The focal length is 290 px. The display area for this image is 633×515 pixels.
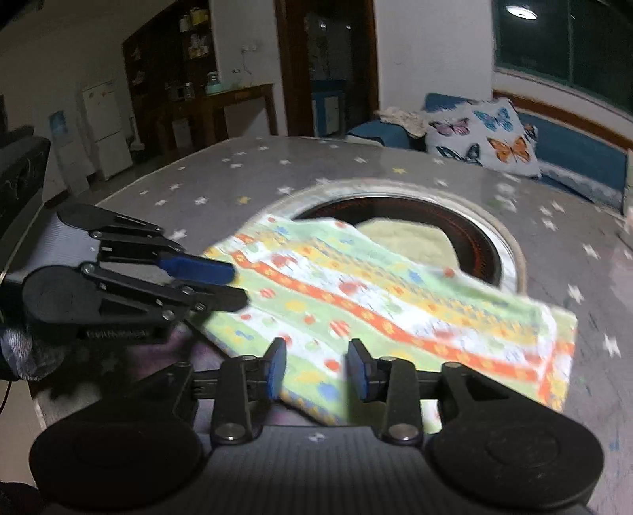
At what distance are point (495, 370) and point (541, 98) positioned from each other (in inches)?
91.93

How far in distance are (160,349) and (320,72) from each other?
4010mm

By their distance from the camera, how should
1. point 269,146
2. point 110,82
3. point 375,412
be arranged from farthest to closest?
point 110,82 > point 269,146 > point 375,412

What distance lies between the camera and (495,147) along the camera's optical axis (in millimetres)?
1144

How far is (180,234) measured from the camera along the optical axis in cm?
33.9

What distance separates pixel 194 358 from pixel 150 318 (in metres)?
0.075

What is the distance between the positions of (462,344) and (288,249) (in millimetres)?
159

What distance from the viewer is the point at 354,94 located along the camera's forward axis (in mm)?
3266

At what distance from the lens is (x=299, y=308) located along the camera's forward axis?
201mm

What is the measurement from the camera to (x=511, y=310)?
0.186 m

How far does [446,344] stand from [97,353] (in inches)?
10.83

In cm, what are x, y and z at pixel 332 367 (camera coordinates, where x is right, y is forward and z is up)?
(0.9, 16.3, -5.2)

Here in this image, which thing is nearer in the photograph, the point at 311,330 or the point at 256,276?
the point at 311,330

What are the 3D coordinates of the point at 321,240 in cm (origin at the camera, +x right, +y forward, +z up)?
(0.5, 25.6, 3.0)

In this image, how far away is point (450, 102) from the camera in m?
1.424

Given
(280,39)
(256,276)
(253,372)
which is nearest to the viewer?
(253,372)

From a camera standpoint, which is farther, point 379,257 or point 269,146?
point 269,146

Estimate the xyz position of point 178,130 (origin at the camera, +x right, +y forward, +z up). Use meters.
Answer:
(-2.003, 3.642, 2.122)

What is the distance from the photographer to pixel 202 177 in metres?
0.503

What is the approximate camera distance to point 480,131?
3.861 feet

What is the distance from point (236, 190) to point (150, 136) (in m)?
4.277

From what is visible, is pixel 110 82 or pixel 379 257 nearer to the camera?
pixel 379 257

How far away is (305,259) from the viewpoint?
0.243 metres
